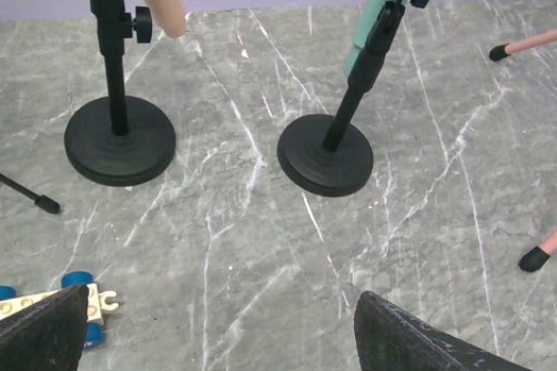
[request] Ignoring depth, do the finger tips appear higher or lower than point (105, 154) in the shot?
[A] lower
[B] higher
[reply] A
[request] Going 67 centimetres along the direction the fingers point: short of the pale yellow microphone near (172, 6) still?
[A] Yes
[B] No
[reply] B
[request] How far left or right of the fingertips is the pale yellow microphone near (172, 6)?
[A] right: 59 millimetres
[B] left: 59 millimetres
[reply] B
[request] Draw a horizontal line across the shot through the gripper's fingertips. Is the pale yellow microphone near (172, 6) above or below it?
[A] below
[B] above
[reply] B
